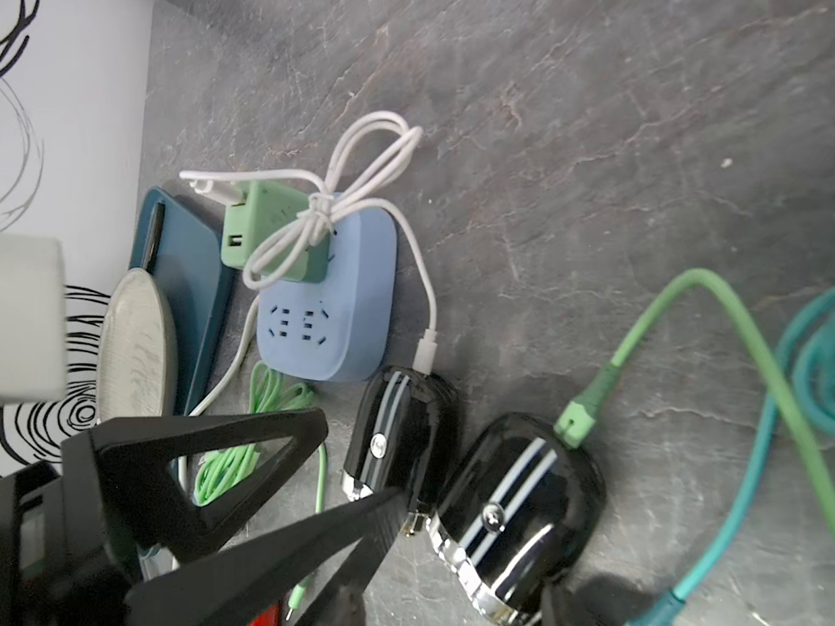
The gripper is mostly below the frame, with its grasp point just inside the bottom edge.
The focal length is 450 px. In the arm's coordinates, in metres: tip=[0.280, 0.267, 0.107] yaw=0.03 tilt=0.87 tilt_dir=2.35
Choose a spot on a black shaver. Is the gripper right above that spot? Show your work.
Black shaver: pixel (522, 506)
Where the gripper would land: (618, 529)
Error right in the image ≈ -0.023 m
Error up in the image ≈ 0.010 m
Image right, in the arm's axes = (cos(yaw), sin(yaw)) = (cos(0.03), sin(0.03)) = (1.000, 0.030)
Image up, in the arm's axes = (-sin(yaw), cos(yaw)) = (-0.030, 1.000)
Move = error right × image right + error up × image up = -0.023 × (1.000, 0.030) + 0.010 × (-0.030, 1.000) = (-0.023, 0.009) m
New position = tip + move = (0.280, 0.267) + (-0.023, 0.009) = (0.257, 0.276) m
Distance to move = √((-0.023)² + 0.009²) = 0.025 m
Lined up (within 0.02 m)? 0.025 ≥ 0.02, so no
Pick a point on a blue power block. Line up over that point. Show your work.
Blue power block: pixel (324, 324)
Where the gripper would land: (618, 529)
Error right in the image ≈ -0.144 m
Error up in the image ≈ 0.084 m
Image right, in the arm's axes = (cos(yaw), sin(yaw)) = (cos(0.03), sin(0.03)) = (1.000, 0.030)
Image up, in the arm's axes = (-sin(yaw), cos(yaw)) = (-0.030, 1.000)
Move = error right × image right + error up × image up = -0.144 × (1.000, 0.030) + 0.084 × (-0.030, 1.000) = (-0.147, 0.080) m
New position = tip + move = (0.280, 0.267) + (-0.147, 0.080) = (0.133, 0.347) m
Distance to move = √((-0.147)² + 0.080²) = 0.167 m
Lined up to begin with (within 0.02 m)? 0.167 ≥ 0.02, so no
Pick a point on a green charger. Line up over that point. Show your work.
Green charger: pixel (274, 202)
Where the gripper would land: (618, 529)
Error right in the image ≈ -0.133 m
Error up in the image ≈ 0.132 m
Image right, in the arm's axes = (cos(yaw), sin(yaw)) = (cos(0.03), sin(0.03)) = (1.000, 0.030)
Image up, in the arm's axes = (-sin(yaw), cos(yaw)) = (-0.030, 1.000)
Move = error right × image right + error up × image up = -0.133 × (1.000, 0.030) + 0.132 × (-0.030, 1.000) = (-0.137, 0.128) m
New position = tip + move = (0.280, 0.267) + (-0.137, 0.128) = (0.143, 0.395) m
Distance to move = √((-0.137)² + 0.128²) = 0.187 m
Lined up to begin with (within 0.02 m)? 0.187 ≥ 0.02, so no
